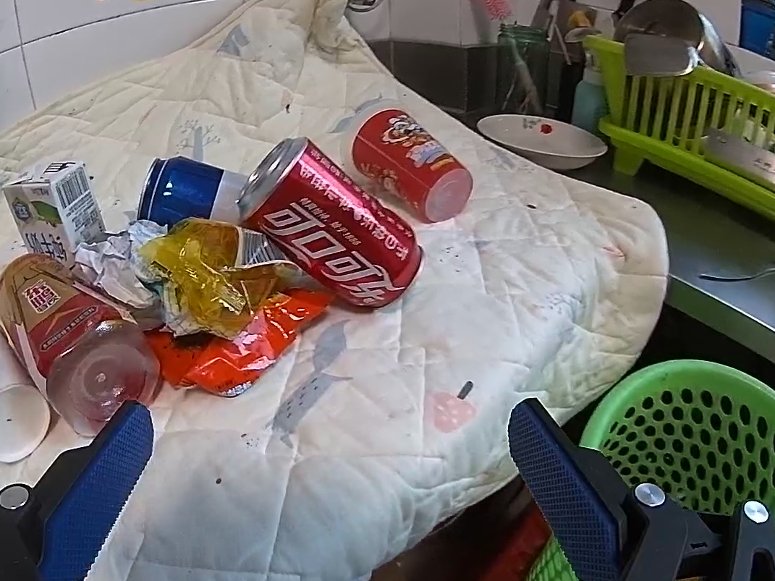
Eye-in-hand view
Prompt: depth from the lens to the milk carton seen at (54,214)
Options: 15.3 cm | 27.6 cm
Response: 27.6 cm

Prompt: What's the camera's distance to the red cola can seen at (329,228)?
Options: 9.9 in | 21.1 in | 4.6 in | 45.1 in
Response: 9.9 in

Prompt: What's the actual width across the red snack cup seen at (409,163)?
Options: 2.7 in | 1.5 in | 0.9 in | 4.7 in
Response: 2.7 in

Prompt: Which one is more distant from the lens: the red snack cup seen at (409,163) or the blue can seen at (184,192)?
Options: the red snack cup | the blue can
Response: the red snack cup

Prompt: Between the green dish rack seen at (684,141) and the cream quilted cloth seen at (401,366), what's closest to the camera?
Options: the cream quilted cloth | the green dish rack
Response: the cream quilted cloth

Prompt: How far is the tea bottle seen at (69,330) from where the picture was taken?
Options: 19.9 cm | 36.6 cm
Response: 19.9 cm

